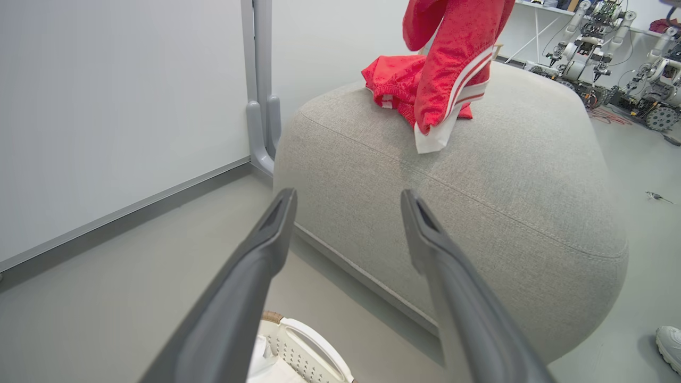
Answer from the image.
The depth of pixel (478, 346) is 2.3in.
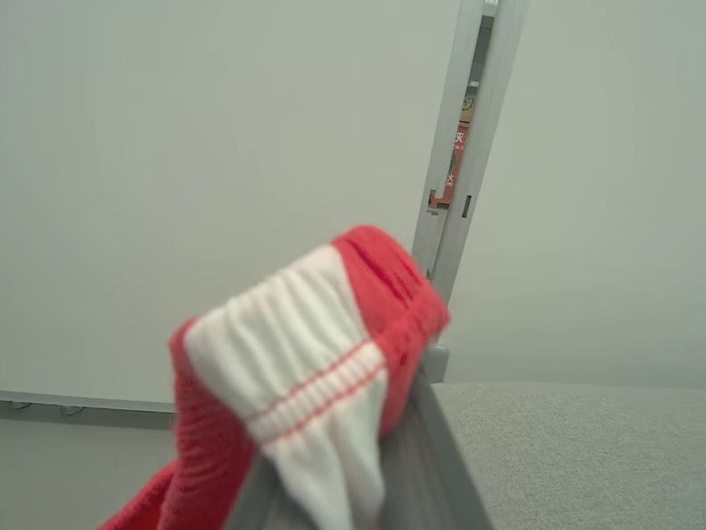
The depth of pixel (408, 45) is 23.6in.
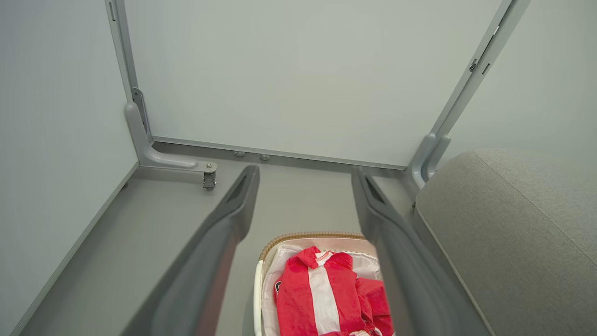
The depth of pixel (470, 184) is 20.4in.
